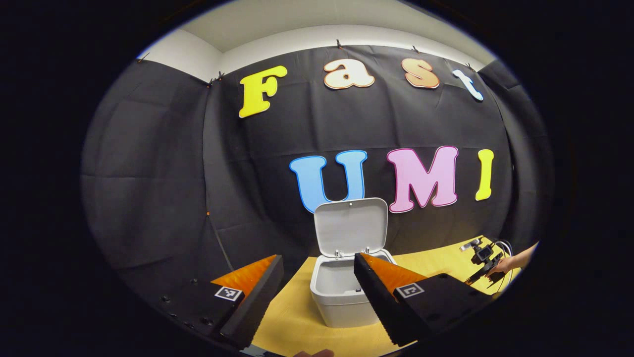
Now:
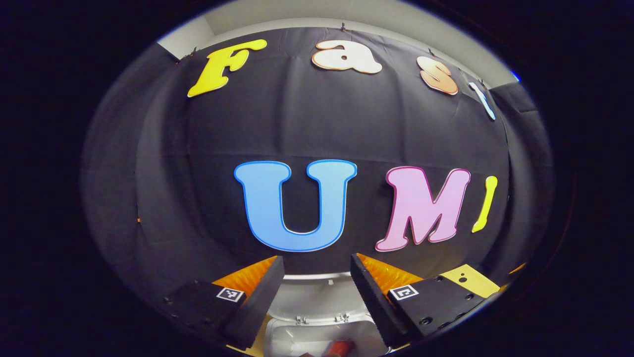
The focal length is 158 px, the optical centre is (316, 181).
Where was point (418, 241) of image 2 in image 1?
[422, 204]
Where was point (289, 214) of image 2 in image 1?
[328, 189]
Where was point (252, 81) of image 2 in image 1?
[287, 103]
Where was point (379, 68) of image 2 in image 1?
[372, 80]
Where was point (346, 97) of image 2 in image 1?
[353, 108]
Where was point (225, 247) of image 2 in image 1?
[282, 221]
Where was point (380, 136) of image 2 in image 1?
[379, 131]
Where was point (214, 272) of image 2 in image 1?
[271, 246]
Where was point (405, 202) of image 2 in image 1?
[405, 174]
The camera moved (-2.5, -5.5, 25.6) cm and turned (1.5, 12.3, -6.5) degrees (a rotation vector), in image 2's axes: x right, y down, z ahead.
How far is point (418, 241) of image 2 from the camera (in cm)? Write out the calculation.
Same point in image 1: (422, 204)
Lens distortion: too large to triangulate
Depth by eye ~ 43.8 cm
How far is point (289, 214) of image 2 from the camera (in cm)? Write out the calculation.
Same point in image 1: (328, 189)
Lens distortion: too large to triangulate
Depth by eye ~ 45.3 cm
